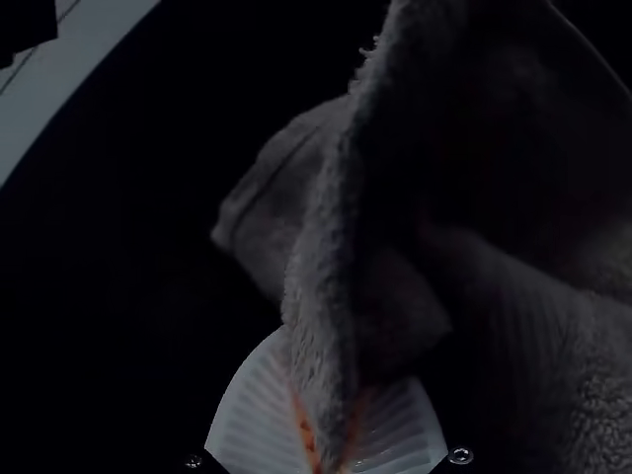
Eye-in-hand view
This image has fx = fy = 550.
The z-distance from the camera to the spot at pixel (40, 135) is 396 millimeters.
